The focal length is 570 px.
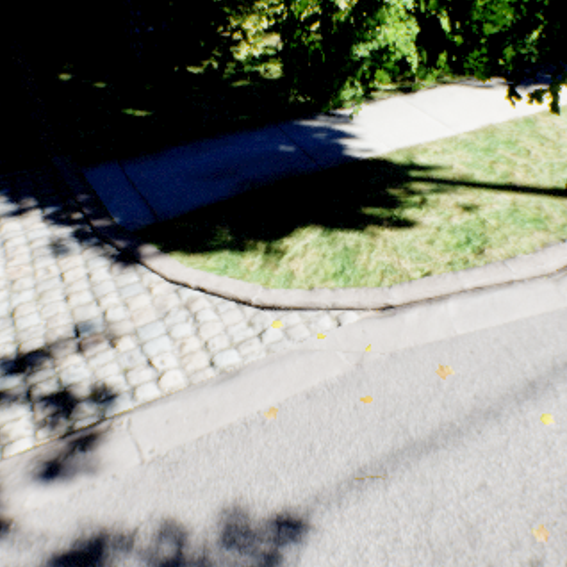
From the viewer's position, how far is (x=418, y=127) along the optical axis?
6.10 meters

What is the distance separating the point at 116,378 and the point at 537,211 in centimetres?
364

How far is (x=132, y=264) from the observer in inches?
179

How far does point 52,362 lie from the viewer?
12.7 feet

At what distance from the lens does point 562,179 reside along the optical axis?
519 centimetres

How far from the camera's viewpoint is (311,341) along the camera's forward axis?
3924 mm

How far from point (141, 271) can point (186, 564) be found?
7.25 feet

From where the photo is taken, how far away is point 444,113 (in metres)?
6.36

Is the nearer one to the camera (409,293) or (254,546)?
(254,546)

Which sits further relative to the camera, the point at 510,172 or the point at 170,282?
the point at 510,172

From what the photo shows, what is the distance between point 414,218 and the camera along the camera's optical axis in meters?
4.80

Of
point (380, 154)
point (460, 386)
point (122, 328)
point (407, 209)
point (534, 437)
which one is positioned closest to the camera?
point (534, 437)

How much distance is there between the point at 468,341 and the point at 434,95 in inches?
159

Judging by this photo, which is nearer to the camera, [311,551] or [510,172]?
[311,551]

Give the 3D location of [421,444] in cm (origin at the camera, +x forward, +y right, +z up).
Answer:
(330, 80, -90)

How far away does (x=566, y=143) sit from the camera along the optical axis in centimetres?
571

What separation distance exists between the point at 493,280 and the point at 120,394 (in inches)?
107

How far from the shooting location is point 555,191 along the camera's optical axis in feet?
16.5

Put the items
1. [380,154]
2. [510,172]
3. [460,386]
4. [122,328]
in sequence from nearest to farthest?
1. [460,386]
2. [122,328]
3. [510,172]
4. [380,154]

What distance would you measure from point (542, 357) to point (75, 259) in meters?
3.53

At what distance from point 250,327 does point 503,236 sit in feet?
7.27

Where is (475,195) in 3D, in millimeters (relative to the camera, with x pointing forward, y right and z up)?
(5032, 1767, 821)

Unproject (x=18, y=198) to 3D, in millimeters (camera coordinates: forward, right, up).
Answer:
(5395, -2388, 805)
